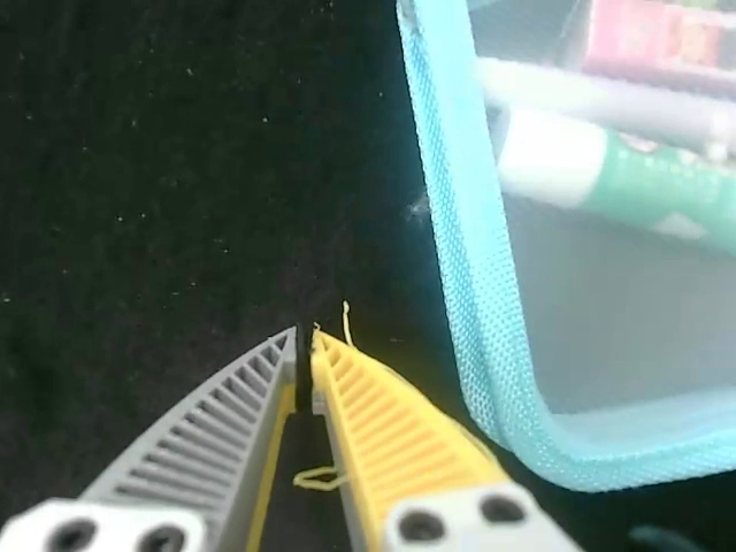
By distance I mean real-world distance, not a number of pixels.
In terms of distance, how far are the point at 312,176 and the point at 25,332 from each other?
3.69 inches

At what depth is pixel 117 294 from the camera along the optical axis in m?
0.151

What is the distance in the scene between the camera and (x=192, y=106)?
5.96 inches

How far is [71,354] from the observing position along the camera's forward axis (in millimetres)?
151

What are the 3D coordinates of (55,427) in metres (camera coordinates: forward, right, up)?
(0.151, -0.086, -0.045)

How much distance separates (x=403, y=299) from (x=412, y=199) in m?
0.029

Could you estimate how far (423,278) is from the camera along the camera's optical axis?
0.151m

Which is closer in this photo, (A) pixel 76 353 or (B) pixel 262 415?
(B) pixel 262 415

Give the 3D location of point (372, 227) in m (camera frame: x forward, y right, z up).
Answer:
(0.151, 0.005, 0.012)

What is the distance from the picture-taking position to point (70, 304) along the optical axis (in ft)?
0.495

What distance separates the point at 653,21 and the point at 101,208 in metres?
0.167

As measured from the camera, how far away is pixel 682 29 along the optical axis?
0.149m

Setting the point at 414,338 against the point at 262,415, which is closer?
the point at 262,415

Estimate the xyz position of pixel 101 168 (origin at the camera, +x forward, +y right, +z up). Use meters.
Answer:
(0.151, -0.073, 0.029)

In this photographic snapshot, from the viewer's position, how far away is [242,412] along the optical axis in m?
0.105

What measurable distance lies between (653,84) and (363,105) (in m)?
0.082

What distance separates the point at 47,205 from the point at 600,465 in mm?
162

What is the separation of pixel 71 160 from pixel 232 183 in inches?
1.84

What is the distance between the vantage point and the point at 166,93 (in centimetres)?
15.1

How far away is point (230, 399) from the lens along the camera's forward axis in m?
0.108

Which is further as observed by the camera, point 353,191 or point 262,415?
point 353,191
